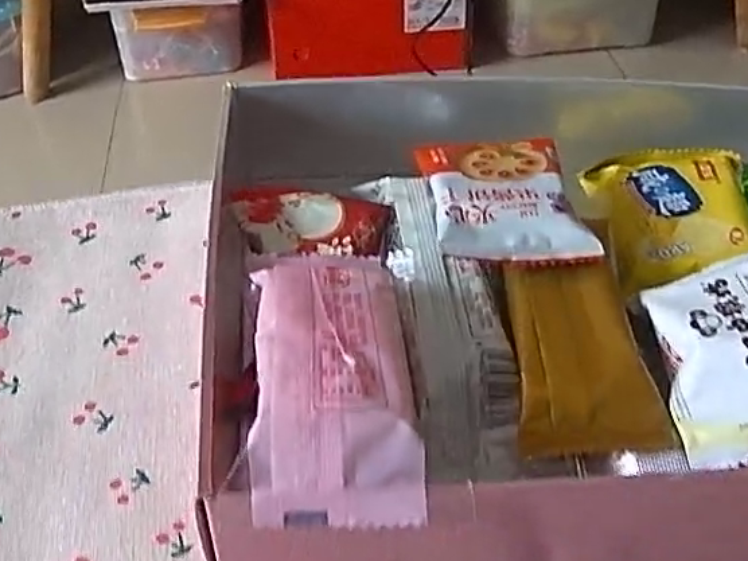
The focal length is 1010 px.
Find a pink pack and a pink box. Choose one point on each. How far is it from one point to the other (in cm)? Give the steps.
Pink pack: pixel (330, 376), depth ≈ 23.6 cm
Pink box: pixel (592, 537), depth ≈ 24.7 cm
Gap across the image ≈ 7.6 cm
Depth gap = 24.7 − 23.6 = 1.1 cm
Distance = √(gap across the image² + depth gap²) = √(7.6² + 1.1²) = 7.7 cm
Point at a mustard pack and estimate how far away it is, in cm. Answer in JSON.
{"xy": [579, 376], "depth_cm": 26.9}
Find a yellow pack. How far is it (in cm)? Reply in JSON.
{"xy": [680, 207], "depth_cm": 33.7}
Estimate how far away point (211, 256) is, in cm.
28.3
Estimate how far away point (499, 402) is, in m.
0.272
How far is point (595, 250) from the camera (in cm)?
29.5
